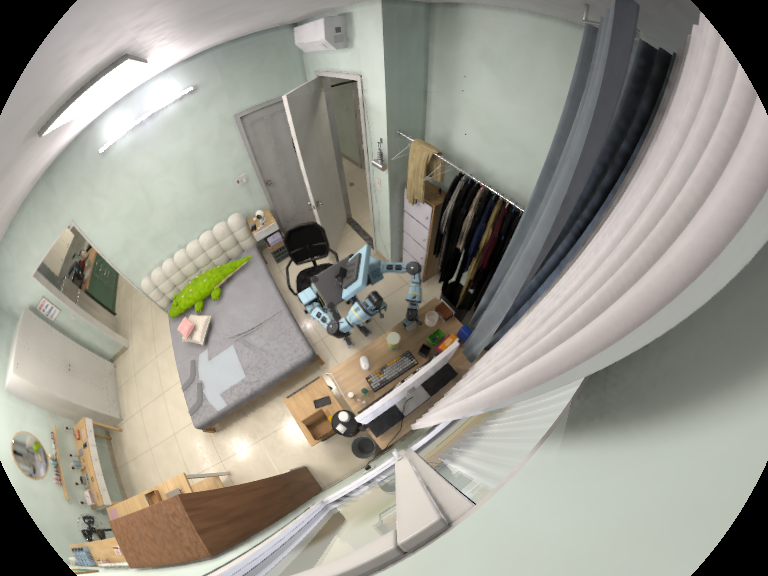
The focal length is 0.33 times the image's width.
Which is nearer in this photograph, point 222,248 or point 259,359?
point 259,359

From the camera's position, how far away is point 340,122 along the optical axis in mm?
4079

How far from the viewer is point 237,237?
2.802 metres

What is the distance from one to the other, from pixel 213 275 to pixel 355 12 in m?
3.025

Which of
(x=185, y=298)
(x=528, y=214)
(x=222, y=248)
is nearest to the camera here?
(x=528, y=214)

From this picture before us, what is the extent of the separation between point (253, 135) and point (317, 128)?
33.03 inches

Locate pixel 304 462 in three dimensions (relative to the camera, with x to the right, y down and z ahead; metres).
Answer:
(-0.778, 1.708, 1.992)

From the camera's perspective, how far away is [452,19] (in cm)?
94.5

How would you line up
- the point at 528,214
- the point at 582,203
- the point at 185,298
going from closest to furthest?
the point at 582,203 → the point at 528,214 → the point at 185,298

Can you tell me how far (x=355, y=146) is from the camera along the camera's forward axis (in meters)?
4.191

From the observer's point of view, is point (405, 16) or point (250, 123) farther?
point (250, 123)

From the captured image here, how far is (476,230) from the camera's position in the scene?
4.770 feet

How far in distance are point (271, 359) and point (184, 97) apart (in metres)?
2.807

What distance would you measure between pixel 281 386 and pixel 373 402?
4.482ft

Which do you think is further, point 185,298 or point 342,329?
point 185,298

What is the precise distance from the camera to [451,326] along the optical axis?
1.946 meters

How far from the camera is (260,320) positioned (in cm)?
245.6

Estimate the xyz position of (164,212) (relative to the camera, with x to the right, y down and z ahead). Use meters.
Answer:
(-2.543, -0.875, 2.070)

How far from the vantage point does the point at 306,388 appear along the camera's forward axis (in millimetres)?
2019

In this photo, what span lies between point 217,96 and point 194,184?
1.024 meters

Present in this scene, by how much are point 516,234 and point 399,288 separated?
6.637 ft

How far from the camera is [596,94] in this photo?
242mm

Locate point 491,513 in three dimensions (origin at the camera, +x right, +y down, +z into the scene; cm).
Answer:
(9.6, 20.1, 14.8)
